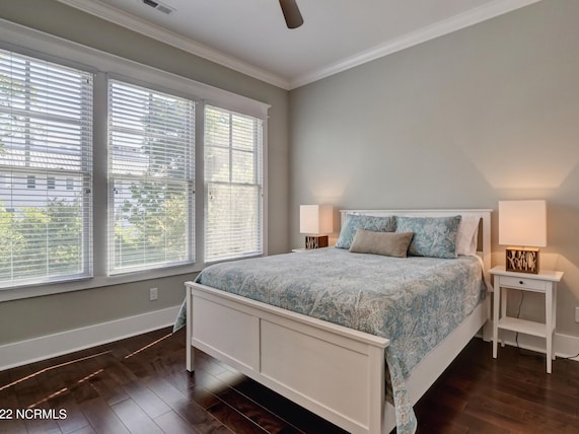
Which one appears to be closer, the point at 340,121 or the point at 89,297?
the point at 89,297

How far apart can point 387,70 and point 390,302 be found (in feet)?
9.78

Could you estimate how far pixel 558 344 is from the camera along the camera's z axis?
2504 millimetres

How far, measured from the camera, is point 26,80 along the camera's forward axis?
2522 millimetres

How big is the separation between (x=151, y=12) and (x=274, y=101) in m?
1.85

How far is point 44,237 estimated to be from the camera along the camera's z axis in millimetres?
2602

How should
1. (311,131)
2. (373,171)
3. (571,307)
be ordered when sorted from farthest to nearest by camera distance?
(311,131)
(373,171)
(571,307)

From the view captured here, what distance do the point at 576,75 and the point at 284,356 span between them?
3015 millimetres

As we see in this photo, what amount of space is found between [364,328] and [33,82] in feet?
9.87

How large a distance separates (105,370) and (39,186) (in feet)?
4.97

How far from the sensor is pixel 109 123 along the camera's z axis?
293 centimetres

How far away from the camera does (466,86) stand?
2.98 m

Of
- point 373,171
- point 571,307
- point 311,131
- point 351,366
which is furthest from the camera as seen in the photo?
point 311,131

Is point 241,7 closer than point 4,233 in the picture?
No

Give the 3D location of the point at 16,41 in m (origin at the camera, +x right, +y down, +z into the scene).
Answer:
(-2.04, -1.32, 2.47)

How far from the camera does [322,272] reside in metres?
2.02

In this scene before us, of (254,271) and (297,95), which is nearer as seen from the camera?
(254,271)

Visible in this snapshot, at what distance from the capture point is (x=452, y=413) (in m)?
1.79

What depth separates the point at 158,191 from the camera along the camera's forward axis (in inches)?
129

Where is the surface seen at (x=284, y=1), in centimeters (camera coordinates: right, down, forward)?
(-3, -125, 186)

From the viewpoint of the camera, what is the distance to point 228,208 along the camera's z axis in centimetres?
390

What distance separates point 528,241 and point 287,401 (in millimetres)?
2079

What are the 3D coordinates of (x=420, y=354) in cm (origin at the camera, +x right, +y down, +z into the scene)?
(66, 69, 157)
